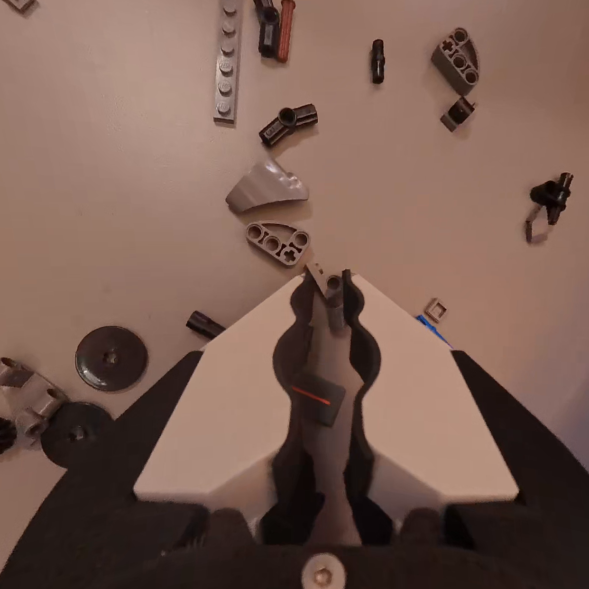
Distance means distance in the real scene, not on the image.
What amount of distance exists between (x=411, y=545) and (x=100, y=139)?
16.8cm

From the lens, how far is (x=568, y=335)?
0.161 metres

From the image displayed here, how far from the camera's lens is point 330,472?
15.0 centimetres

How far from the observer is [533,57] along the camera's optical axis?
0.172 metres

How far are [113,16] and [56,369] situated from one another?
0.449 ft

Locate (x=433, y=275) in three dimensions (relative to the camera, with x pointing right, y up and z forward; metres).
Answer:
(0.061, 0.008, 0.160)

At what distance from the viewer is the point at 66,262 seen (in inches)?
6.00

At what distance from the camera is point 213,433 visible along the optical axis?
74mm

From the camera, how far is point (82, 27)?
160mm

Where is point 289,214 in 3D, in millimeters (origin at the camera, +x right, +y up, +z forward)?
(-1, 32, 159)

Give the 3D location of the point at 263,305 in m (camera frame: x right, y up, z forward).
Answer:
(-0.008, -0.004, 0.113)

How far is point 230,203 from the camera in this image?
15.2 cm

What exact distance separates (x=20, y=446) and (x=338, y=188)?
0.506 feet

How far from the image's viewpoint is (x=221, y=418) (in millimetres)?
77

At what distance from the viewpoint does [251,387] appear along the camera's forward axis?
0.084 meters

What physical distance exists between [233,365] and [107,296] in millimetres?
85
